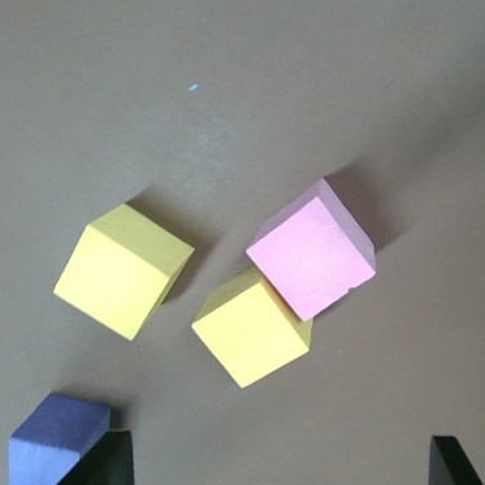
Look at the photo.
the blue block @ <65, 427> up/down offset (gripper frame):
90 millimetres down.
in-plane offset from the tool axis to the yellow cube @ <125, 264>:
115 millimetres to the left; 51 millimetres up.
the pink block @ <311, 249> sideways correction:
9 millimetres to the right.
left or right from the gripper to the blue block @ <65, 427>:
Left.
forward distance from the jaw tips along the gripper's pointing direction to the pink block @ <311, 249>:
164 millimetres.
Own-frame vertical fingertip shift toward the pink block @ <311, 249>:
Up.
